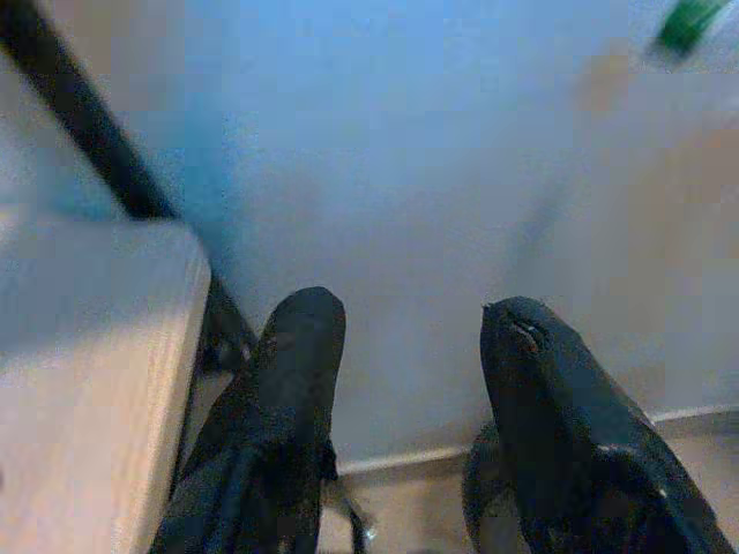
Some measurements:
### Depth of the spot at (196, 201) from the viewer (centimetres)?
34.6 centimeters.

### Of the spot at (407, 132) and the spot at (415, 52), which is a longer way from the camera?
The spot at (407, 132).

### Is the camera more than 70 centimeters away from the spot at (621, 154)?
No.

